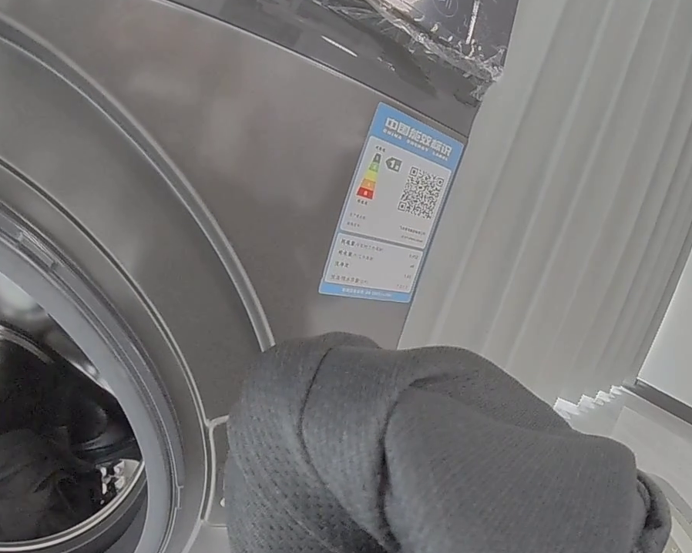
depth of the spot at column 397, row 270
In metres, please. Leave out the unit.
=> 0.25
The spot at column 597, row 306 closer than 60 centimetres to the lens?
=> no
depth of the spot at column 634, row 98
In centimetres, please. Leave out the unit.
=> 95
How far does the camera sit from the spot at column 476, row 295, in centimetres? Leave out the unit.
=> 98
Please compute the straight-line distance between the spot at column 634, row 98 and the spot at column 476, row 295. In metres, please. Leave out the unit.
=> 0.81
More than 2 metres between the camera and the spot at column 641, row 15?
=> no
